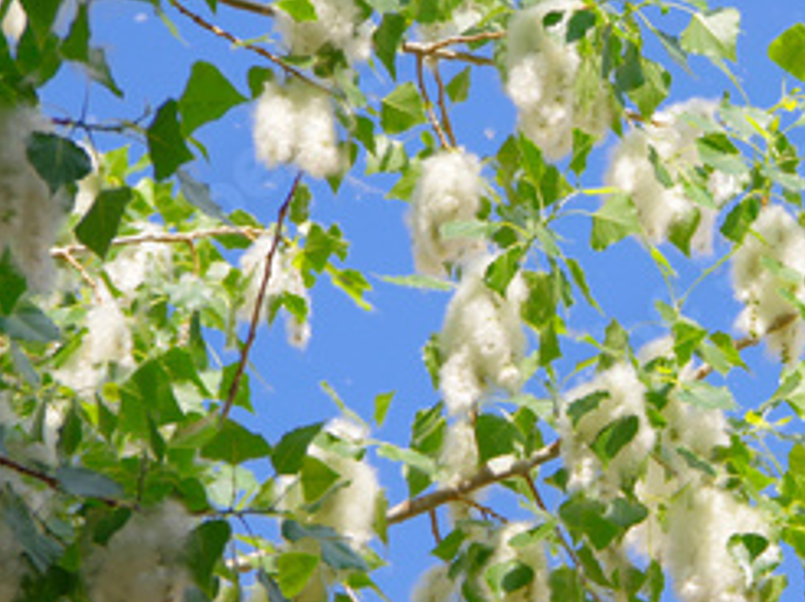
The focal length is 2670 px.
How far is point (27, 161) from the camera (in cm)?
118.5
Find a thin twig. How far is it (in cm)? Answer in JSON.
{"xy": [260, 302], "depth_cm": 129.3}
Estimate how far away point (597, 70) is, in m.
1.489
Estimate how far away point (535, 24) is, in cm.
148.7
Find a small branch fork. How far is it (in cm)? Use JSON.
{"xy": [557, 446], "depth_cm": 155.5}
